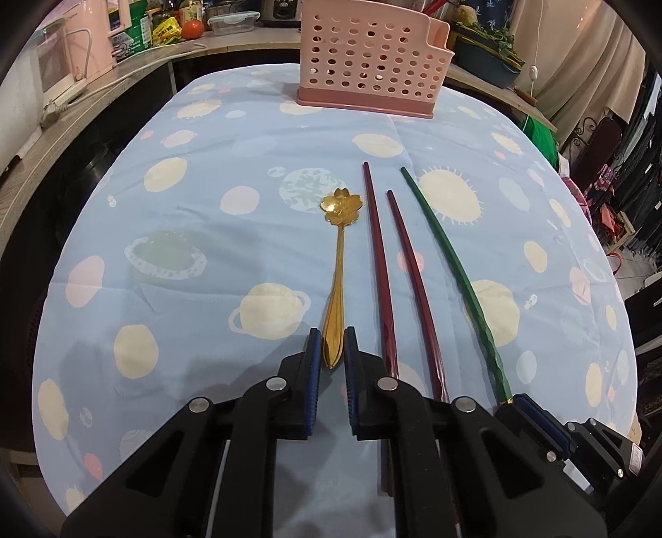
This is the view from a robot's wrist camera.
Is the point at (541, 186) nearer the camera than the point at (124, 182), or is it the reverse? The point at (124, 182).
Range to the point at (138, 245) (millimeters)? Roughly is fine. About 144 mm.
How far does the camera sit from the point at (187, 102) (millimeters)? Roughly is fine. About 262 mm.
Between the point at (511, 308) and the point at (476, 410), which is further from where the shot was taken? The point at (511, 308).
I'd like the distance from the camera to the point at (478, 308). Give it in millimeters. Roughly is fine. About 148 mm.
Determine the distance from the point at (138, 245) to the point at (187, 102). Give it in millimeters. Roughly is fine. About 258 mm.
